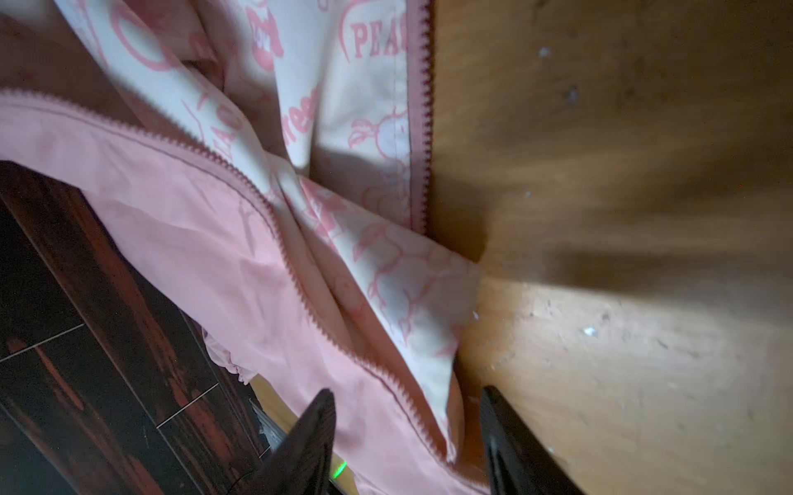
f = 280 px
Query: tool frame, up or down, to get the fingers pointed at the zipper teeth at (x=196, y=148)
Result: Up
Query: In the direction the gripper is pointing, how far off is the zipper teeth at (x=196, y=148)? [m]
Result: 0.085 m
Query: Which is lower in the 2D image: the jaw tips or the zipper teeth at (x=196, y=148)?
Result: The jaw tips
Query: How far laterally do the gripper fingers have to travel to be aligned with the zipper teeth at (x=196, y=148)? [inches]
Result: Left by 4.1 in
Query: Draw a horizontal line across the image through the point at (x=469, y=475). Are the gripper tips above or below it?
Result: Above
